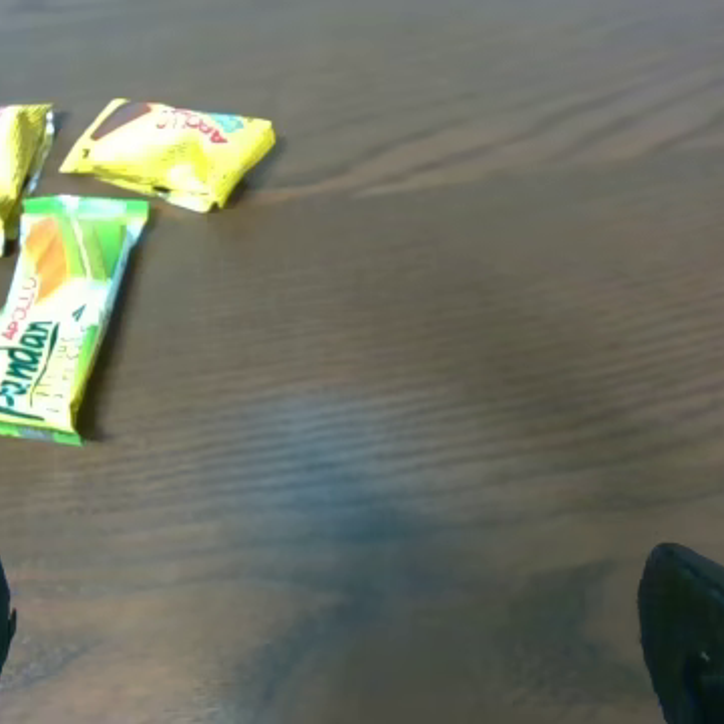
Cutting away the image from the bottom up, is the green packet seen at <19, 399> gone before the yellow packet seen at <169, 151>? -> yes
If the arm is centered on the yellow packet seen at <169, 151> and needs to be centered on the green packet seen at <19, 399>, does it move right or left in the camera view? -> left
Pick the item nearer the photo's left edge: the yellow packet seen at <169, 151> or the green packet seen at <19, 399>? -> the green packet
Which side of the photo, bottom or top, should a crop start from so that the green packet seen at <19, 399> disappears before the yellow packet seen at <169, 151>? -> bottom
